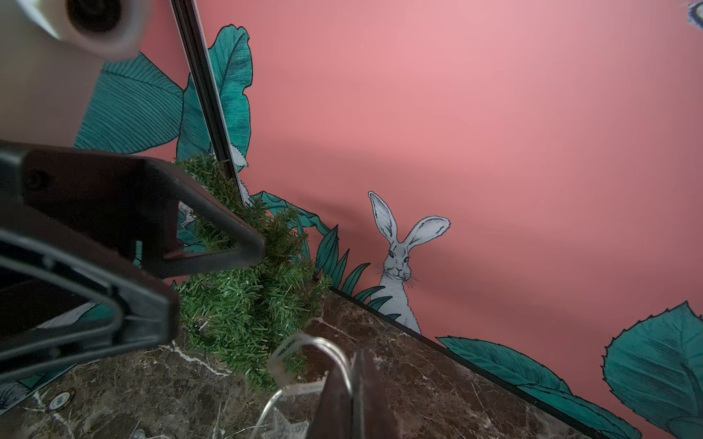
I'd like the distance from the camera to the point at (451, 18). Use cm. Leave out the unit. 32.0
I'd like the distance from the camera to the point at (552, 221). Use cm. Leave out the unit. 35.3
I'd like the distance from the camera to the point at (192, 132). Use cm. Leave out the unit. 62.6
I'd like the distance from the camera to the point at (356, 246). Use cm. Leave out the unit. 59.2
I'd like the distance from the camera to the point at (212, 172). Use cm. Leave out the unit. 28.6
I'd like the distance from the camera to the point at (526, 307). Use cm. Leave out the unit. 42.6
